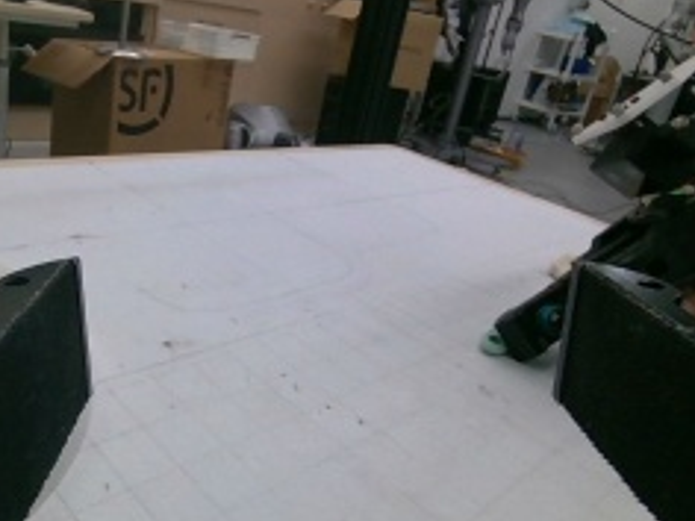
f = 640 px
### Camera distance of point (581, 236), in cm? Roughly is fine. Digits only.
59

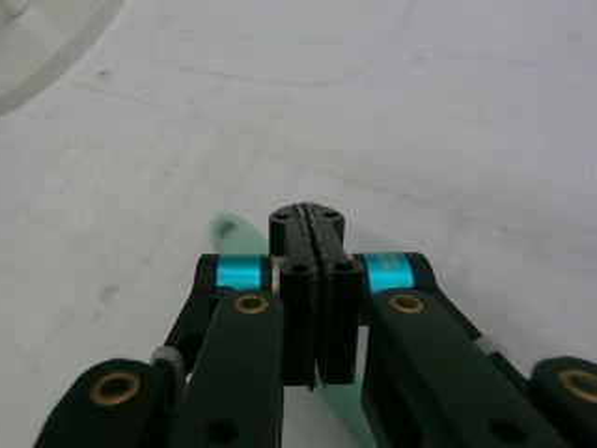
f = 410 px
### Camera distance of point (525, 139), in cm? Roughly is fine. Digits only.
13

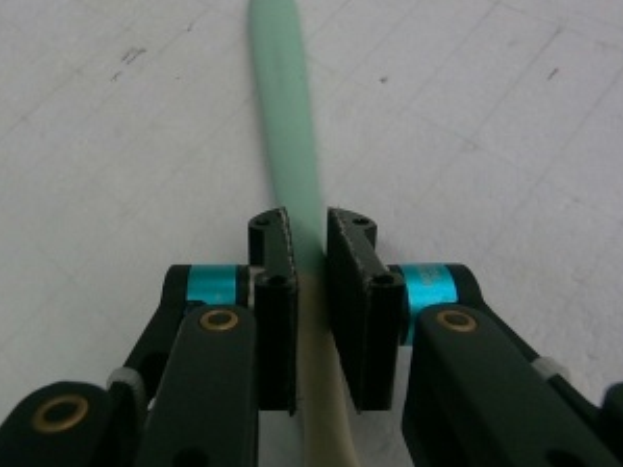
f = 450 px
### Camera distance of point (396, 107), in cm? Roughly is fine. Digits only.
13

